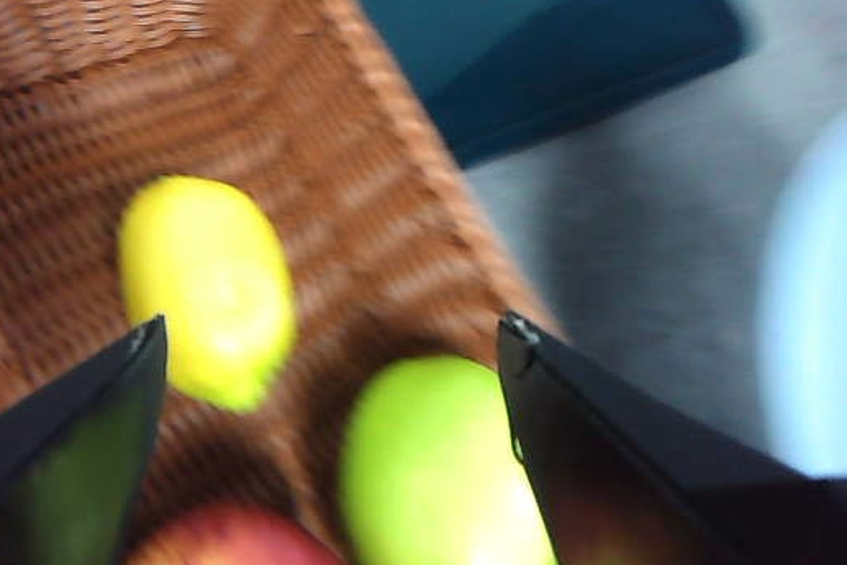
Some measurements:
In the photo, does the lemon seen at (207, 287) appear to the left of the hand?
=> Yes.
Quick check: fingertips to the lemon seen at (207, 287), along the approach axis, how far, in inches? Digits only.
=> 3.8
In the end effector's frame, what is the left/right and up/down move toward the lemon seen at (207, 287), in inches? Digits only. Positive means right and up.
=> (-1.6, -1.6)
